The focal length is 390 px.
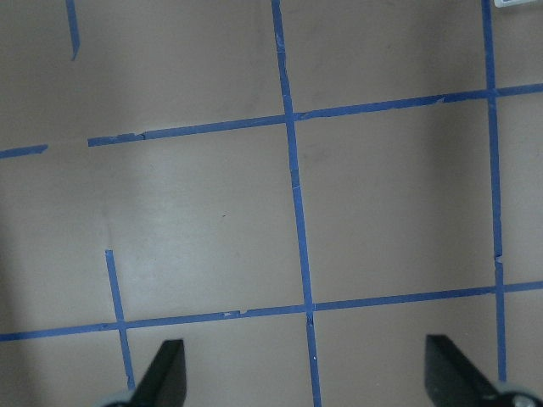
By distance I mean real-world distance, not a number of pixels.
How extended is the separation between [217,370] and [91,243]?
234 mm

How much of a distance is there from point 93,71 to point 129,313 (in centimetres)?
30.6

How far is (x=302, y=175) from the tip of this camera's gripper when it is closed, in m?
0.335

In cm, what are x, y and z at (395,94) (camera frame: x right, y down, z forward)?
(14.4, -13.0, 46.2)

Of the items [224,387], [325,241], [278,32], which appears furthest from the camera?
[224,387]

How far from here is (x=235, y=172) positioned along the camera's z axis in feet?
1.586

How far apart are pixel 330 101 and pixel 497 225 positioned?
255mm

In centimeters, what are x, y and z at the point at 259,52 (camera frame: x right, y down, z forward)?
(-1.6, -17.8, 46.0)

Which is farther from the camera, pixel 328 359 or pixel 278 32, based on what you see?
pixel 328 359

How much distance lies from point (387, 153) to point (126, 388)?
18.13 inches

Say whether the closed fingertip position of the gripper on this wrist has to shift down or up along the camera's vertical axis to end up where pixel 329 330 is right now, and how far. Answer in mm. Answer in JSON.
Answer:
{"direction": "down", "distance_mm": 105}

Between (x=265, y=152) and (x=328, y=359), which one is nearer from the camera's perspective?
(x=265, y=152)

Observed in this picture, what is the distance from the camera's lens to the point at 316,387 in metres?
0.525

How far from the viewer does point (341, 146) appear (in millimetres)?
474

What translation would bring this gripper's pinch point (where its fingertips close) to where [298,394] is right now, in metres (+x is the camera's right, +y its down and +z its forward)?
(0.022, 0.197, 0.367)

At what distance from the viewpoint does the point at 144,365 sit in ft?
1.723

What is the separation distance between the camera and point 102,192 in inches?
19.38

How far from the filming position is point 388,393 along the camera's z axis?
523 mm

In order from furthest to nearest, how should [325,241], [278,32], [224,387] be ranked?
[224,387] > [325,241] > [278,32]

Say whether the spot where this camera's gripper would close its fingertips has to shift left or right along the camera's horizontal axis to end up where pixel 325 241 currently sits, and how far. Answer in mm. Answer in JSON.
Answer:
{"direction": "right", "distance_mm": 54}

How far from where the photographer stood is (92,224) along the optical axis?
19.63 inches

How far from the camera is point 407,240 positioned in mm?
490

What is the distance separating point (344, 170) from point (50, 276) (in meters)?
0.401

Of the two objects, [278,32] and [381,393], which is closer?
[278,32]

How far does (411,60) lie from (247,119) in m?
0.203

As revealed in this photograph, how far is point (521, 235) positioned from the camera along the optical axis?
48.4 cm

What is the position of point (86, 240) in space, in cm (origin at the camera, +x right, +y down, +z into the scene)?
(-23.8, 4.5, 50.2)
